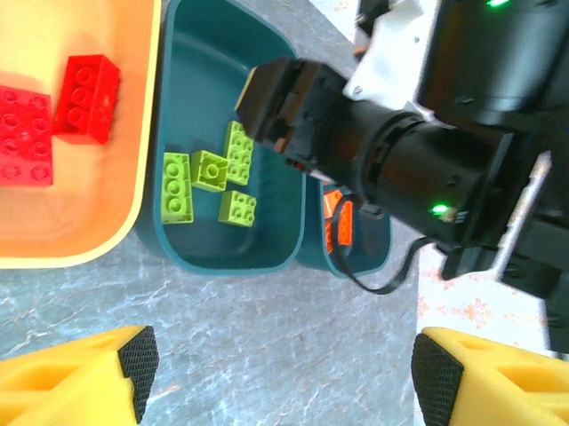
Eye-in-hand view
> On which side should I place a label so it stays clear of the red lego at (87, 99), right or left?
Right.
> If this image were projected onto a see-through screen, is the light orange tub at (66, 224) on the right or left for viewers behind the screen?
Right.
